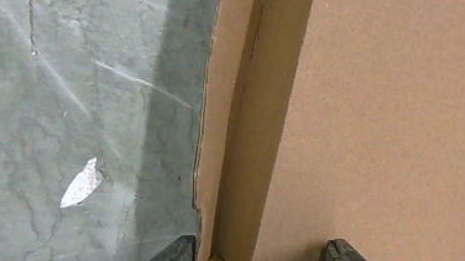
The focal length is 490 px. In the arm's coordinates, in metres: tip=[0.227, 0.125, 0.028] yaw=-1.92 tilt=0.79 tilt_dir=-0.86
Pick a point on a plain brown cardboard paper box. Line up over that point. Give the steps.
Plain brown cardboard paper box: pixel (403, 50)
Where the gripper would land: (270, 243)
Error right in the image: about 0.042 m
Error up in the image: about 0.058 m
Image right, in the arm's axes = (cos(yaw), sin(yaw)) = (cos(-1.92), sin(-1.92)) = (-0.342, -0.940)
Image up, in the arm's axes = (-sin(yaw), cos(yaw)) = (0.940, -0.342)
Move = error right * image right + error up * image up = 0.042 * (-0.342, -0.940) + 0.058 * (0.940, -0.342) = (0.040, -0.059) m
New position = tip + move = (0.227, 0.125) + (0.040, -0.059) = (0.267, 0.066) m
Length of the move = sqrt(0.040^2 + (-0.059)^2) = 0.071 m
Lined up to begin with (within 0.02 m)? 0.071 >= 0.02, so no
